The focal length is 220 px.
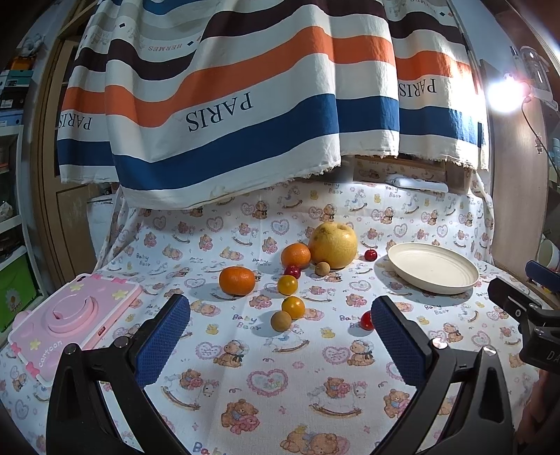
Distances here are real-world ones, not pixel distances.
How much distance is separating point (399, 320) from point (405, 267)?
1.054ft

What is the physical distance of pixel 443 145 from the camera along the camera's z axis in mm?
317

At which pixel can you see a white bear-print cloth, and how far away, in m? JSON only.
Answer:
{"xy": [280, 378], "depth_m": 0.163}

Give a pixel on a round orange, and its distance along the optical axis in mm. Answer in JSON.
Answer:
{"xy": [296, 256], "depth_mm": 347}

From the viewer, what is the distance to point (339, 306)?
267 millimetres

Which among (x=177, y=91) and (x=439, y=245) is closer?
(x=177, y=91)

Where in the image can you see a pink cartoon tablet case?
(74, 320)

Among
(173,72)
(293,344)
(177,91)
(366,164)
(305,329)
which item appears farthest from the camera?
(366,164)

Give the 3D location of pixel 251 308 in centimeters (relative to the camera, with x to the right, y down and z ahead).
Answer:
(-3.5, 9.8, 26.6)

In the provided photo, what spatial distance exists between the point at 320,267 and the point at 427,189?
0.300 meters

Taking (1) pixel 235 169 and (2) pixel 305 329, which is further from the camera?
(1) pixel 235 169

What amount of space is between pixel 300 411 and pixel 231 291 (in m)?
0.182

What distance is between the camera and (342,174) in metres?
0.406

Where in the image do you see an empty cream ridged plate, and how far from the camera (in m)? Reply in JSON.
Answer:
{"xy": [433, 268], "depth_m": 0.333}

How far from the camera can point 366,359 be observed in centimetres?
17.6

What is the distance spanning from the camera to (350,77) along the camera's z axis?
0.990 ft

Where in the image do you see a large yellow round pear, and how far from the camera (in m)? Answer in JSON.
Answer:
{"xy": [333, 246], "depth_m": 0.343}

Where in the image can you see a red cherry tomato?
(366,320)

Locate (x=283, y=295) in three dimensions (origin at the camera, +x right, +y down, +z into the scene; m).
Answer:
(0.007, 0.088, 0.295)

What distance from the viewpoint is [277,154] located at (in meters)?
0.328

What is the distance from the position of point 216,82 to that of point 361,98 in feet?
0.856

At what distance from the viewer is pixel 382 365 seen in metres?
0.166

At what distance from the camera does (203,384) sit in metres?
0.149
